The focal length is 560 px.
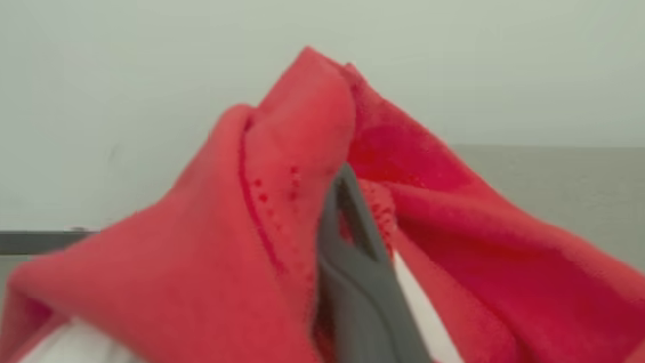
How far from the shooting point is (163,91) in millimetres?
754

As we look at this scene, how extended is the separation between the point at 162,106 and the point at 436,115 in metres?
0.38

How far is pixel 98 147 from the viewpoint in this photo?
0.79 m

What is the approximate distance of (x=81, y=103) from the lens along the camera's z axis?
750 millimetres

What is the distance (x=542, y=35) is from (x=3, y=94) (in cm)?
72.3

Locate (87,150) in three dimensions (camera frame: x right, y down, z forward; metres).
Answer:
(-0.334, -0.045, 0.788)

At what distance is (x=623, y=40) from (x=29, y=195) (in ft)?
2.83

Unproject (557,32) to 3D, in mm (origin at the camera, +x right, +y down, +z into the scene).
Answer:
(310, -197, 761)

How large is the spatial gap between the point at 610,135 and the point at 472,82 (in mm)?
218

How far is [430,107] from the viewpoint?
0.80 m

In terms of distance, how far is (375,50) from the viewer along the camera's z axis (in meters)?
0.75

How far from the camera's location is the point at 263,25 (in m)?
0.72

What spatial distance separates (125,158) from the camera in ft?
2.62

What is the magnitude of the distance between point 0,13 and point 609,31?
786 millimetres

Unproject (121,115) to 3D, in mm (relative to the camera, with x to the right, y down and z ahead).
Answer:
(-276, -91, 765)

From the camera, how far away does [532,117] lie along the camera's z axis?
2.719 ft

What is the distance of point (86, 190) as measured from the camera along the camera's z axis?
82.0 centimetres
